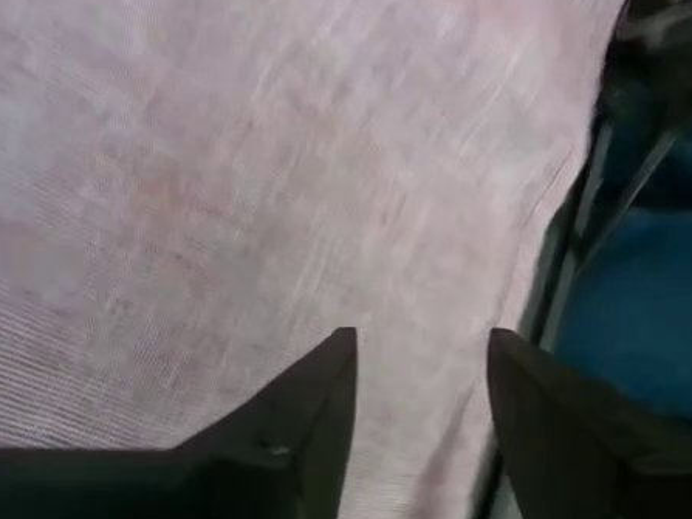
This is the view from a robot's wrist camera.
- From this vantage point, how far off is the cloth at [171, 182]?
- The camera is 12 cm from the cloth at [171, 182].
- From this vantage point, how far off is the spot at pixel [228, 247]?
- The camera is 13 cm from the spot at pixel [228, 247].
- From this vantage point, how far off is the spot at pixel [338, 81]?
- The camera is 15 cm from the spot at pixel [338, 81].
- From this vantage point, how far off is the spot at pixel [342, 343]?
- The camera is 10 cm from the spot at pixel [342, 343].
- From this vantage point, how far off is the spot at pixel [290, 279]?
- The camera is 14 cm from the spot at pixel [290, 279].
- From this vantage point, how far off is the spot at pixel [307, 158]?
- The camera is 14 cm from the spot at pixel [307, 158].
